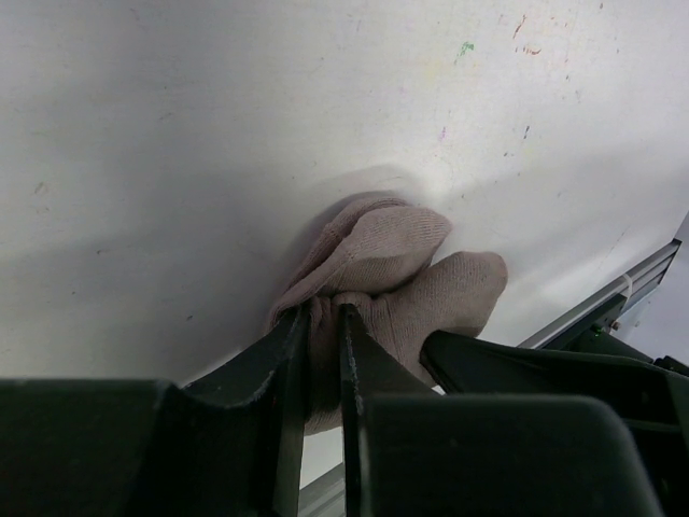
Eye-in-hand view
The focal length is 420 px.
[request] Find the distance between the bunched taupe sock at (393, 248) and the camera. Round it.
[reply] Approx. 0.15 metres
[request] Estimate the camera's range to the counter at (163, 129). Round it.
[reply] Approx. 0.10 metres
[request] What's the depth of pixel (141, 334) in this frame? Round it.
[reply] Approx. 0.12 metres
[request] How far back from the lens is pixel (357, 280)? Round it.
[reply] Approx. 0.15 metres
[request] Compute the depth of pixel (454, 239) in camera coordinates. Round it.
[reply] Approx. 0.20 metres
